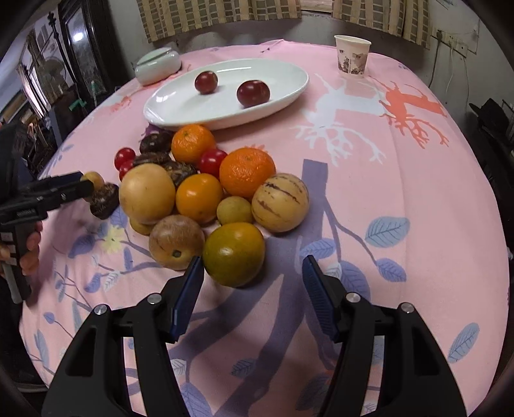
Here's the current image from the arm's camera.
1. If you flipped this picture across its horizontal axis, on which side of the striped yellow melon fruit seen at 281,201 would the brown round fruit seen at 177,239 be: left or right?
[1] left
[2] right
[1]
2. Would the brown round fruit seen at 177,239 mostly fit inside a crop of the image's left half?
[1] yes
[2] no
[1]
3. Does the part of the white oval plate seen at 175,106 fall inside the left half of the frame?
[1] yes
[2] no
[1]
